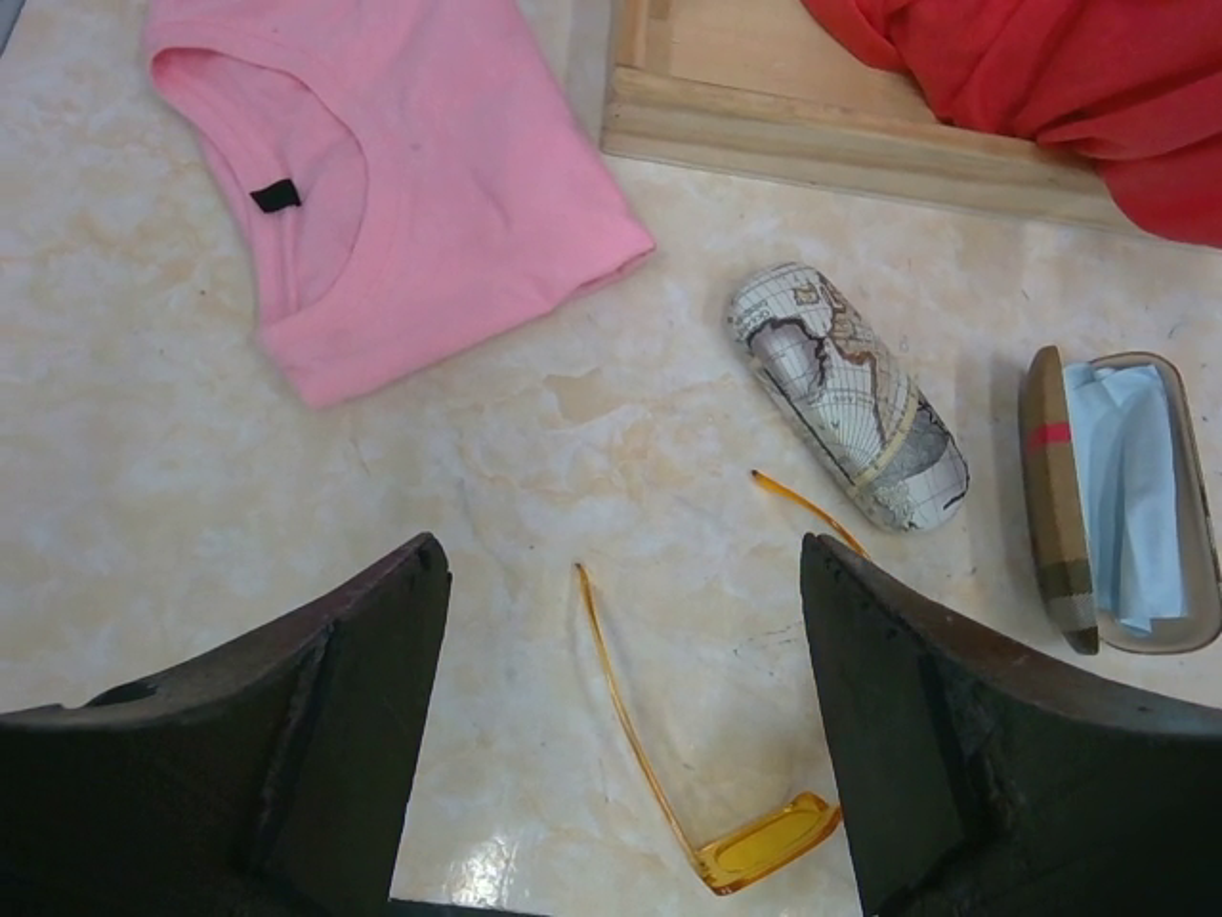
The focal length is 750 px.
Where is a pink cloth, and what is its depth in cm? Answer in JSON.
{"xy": [461, 209], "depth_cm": 37.5}
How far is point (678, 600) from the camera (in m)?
0.371
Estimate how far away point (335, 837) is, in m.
0.093
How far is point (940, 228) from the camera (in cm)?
44.8
